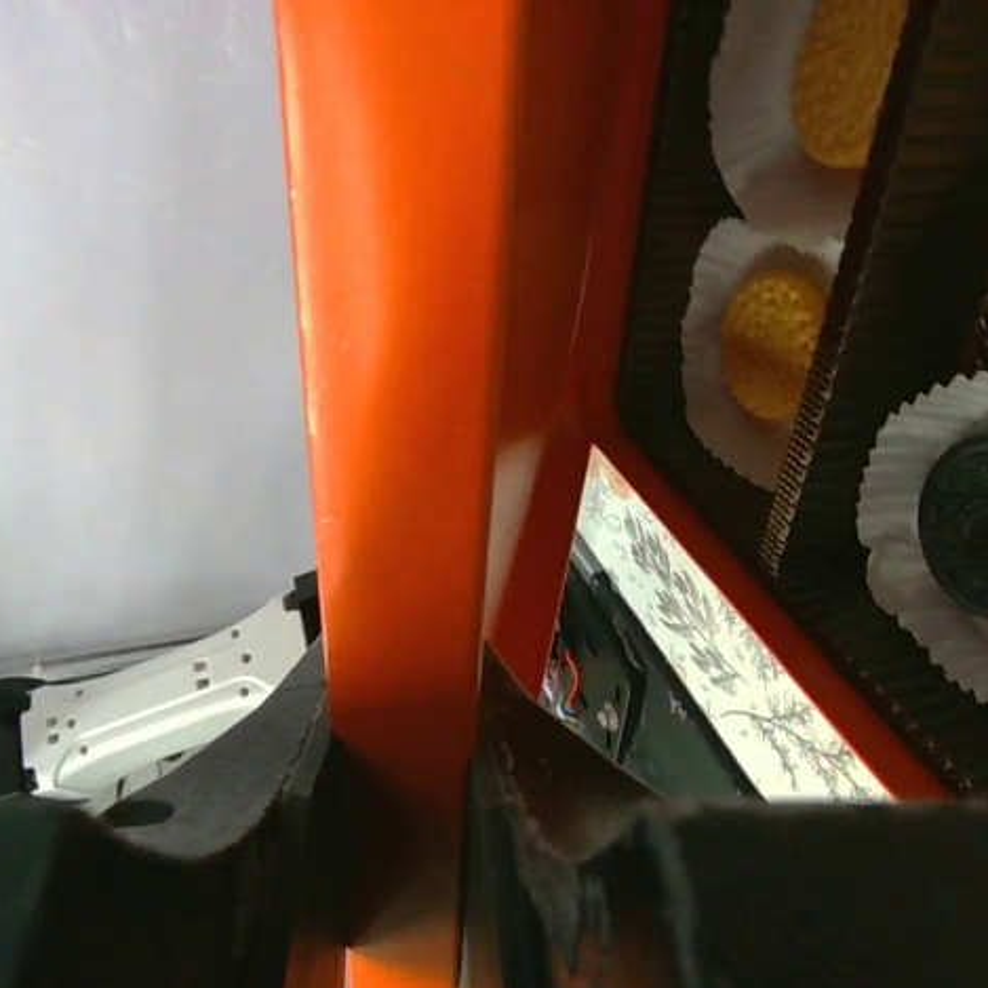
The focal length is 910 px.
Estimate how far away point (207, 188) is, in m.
0.65
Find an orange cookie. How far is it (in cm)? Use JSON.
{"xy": [776, 306], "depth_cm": 28.3}
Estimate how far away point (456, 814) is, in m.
0.10
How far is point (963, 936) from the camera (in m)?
0.03
